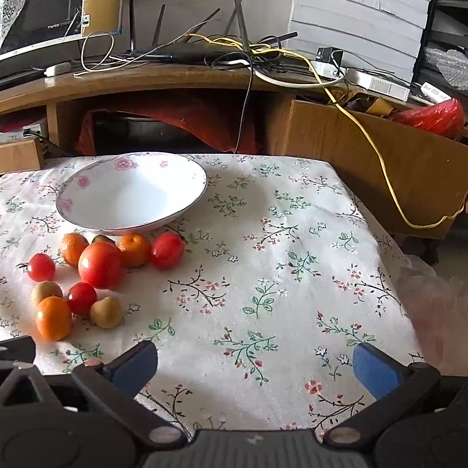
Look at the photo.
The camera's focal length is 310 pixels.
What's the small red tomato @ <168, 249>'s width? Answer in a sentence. It's about 2.9 centimetres across.
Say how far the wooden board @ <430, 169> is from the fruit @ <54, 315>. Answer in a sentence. I'd say 63.2 centimetres.
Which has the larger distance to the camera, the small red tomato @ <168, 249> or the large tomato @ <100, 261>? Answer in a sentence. It's the small red tomato.
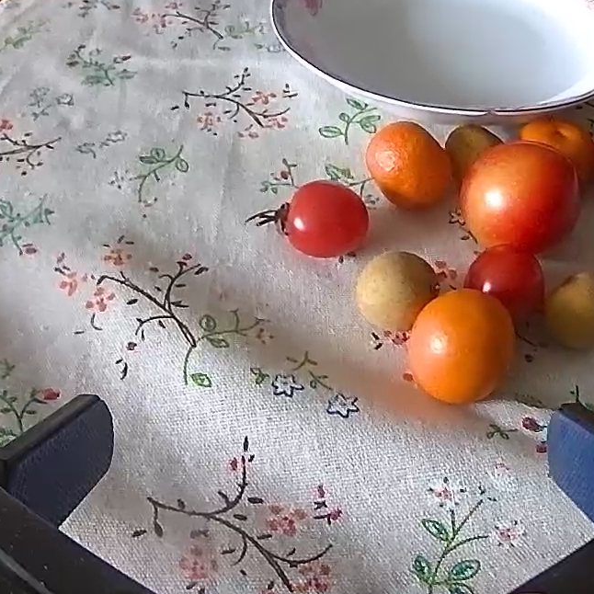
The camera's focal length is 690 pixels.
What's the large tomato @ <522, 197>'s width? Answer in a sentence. It's about 4.2 centimetres across.
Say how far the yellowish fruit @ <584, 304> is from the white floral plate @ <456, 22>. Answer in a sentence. I'd say 19.6 centimetres.
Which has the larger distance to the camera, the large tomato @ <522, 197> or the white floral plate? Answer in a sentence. It's the white floral plate.
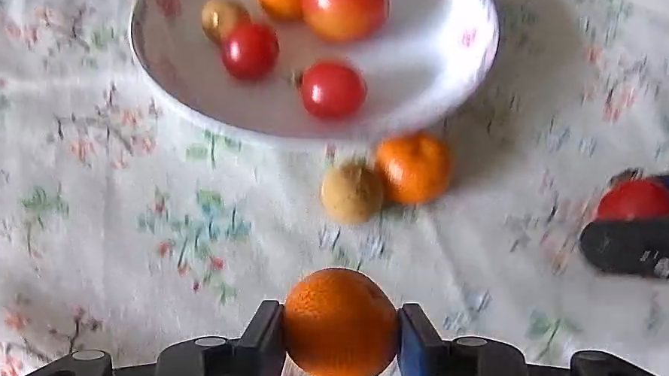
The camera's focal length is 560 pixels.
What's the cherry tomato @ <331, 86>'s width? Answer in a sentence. It's about 2.9 centimetres across.
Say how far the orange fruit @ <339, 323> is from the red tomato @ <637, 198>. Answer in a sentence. I'd say 10.9 centimetres.
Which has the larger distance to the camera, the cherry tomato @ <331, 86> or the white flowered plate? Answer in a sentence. It's the white flowered plate.
